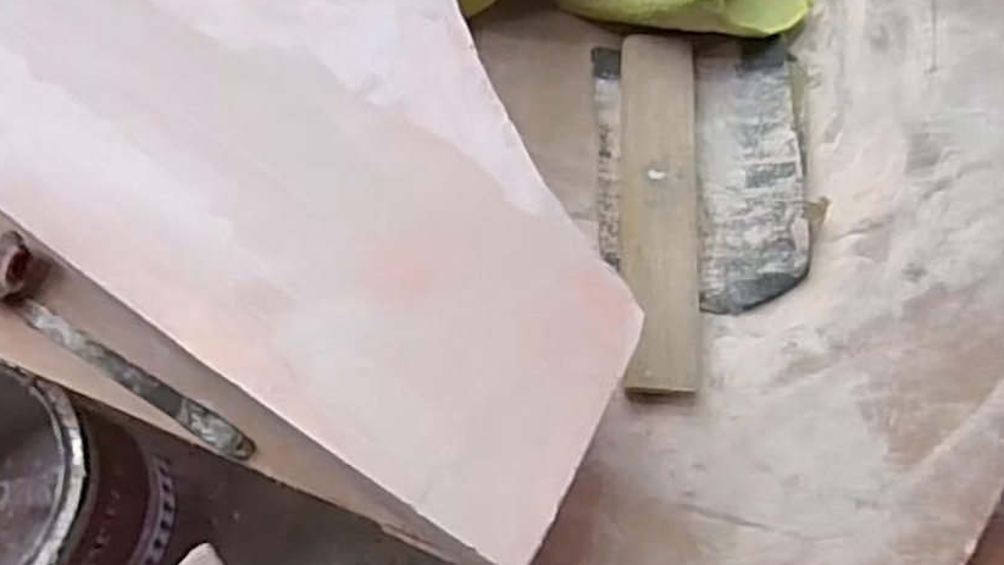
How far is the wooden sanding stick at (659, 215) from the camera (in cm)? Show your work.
Endpoints: (654, 35), (661, 396)
True span: about 19.2 cm
Span in the image = sqrt((661 - 654)^2 + (396 - 35)^2) = 361 px
Focal length: about 850 px
Depth = focal length * true span / span in the image = 850 * 19.2 / 361 = 45.2 cm
